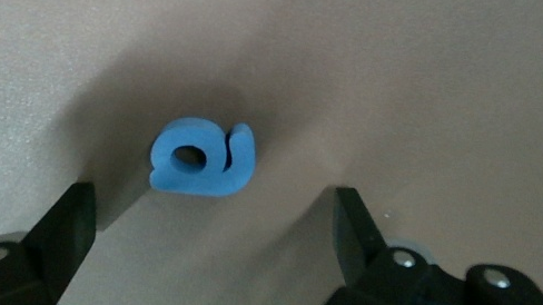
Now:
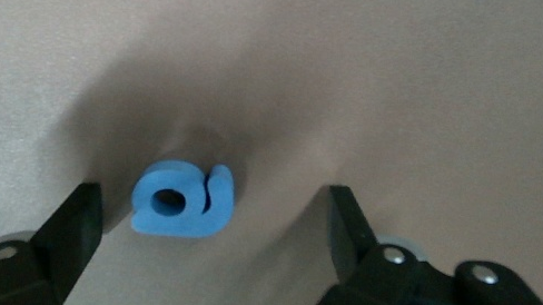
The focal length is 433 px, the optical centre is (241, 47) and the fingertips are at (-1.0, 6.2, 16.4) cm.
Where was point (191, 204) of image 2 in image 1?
[212, 162]
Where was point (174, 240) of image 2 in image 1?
[192, 200]
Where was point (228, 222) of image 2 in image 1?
[248, 183]
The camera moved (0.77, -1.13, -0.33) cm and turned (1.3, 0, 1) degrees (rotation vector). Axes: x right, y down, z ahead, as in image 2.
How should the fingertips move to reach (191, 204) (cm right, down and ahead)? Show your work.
Match in image 1: (212, 162)
Lens distortion: small
Corrected for the turn = (212, 162) rotated by (-1.3, 0, -1) degrees = (214, 173)
Shift in y = 173 − 204 = -31 px
Pixels from centre = 173 − 47 = 126 px
Depth = (focal length × move down − pixels from centre × move ahead) ÷ shift = (433 × (-1.13) − 126 × (-0.33)) ÷ (-31) = (-489.29 − (-41.58)) ÷ (-31) = -447.71 ÷ (-31) = 14.4 cm
Right of the camera = (x − centre x) × depth ÷ focal length = (191 − 241) × 14.4 ÷ 433 = -1.7 cm
Down from the camera = (y − centre y) × depth ÷ focal length = (204 − 47) × 14.4 ÷ 433 = 5.2 cm
From the fingertips = (right, down, depth) − fingertips = (-1.7, 5.2, 14.4) − (-1.0, 6.2, 16.4) = (-0.7, -1.0, -2.0) cm
Between the fingers? maybe
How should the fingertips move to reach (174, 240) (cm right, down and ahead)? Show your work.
Match in image 1: (192, 200)
Lens distortion: small
Corrected for the turn = (192, 200) rotated by (-1.3, 0, -1) degrees = (194, 212)
Shift in y = 212 − 240 = -28 px
Pixels from centre = 212 − 47 = 165 px
Depth = (focal length × move down − pixels from centre × move ahead) ÷ shift = (433 × (-1.13) − 165 × (-0.33)) ÷ (-28) = (-489.29 − (-54.45)) ÷ (-28) = -434.84 ÷ (-28) = 15.5 cm
Right of the camera = (x − centre x) × depth ÷ focal length = (174 − 241) × 15.5 ÷ 433 = -2.4 cm
Down from the camera = (y − centre y) × depth ÷ focal length = (240 − 47) × 15.5 ÷ 433 = 6.9 cm
From the fingertips = (right, down, depth) − fingertips = (-2.4, 6.9, 15.5) − (-1.0, 6.2, 16.4) = (-1.4, 0.7, -0.9) cm
Between the fingers? yes
